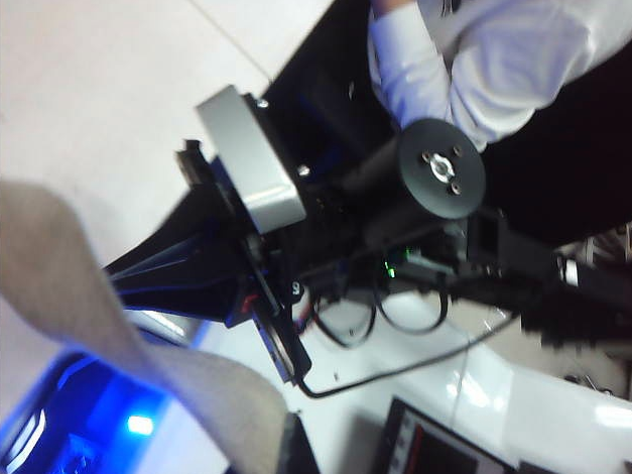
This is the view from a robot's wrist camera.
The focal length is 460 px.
- Find the depth of the spot at (420,175). Use a full sentence.
- From the lens, the spot at (420,175) is about 24.8 cm away.
- For this image, determine the depth of the spot at (286,326). Use a full sentence.
- The spot at (286,326) lies at roughly 25.2 cm from the camera.
- Looking at this photo, what's the depth of the spot at (320,419)? Use a full sentence.
- Relative to the camera, the spot at (320,419) sits at a depth of 45.2 cm.
- Which sits further from the lens, the spot at (608,379) or the spot at (381,274)? Use a full sentence.
- Looking at the spot at (381,274) and the spot at (608,379), the one further back is the spot at (608,379).
- Based on this photo, what's the distance between the spot at (608,379) and the spot at (381,274)? Use a full sentence.
- Measured in 3D, the distance from the spot at (608,379) to the spot at (381,274) is 235.7 cm.
